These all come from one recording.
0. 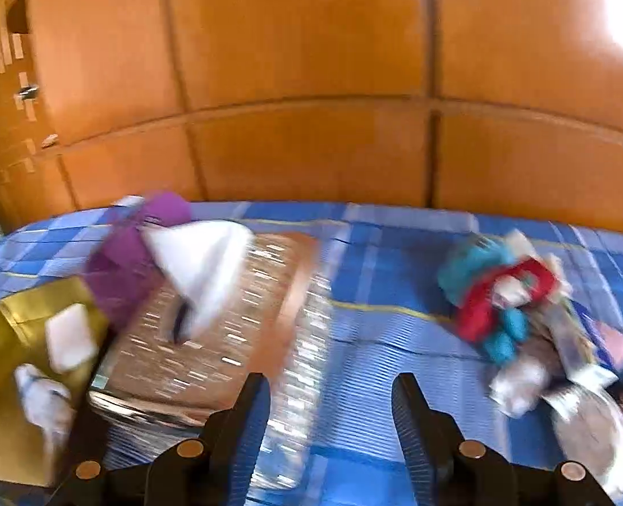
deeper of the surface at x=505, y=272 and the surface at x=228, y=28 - The surface at x=228, y=28
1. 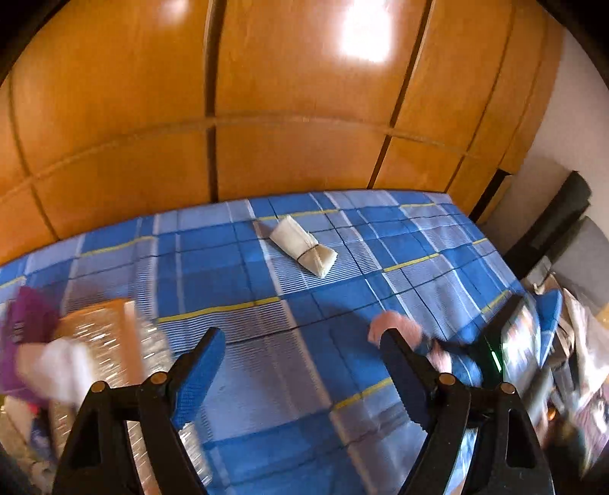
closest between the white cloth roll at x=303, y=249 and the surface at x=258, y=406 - The surface at x=258, y=406
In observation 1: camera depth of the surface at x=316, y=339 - 28 cm
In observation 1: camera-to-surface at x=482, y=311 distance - 36 cm
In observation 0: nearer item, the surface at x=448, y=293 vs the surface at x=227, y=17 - The surface at x=448, y=293
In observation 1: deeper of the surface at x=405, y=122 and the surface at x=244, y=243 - The surface at x=405, y=122
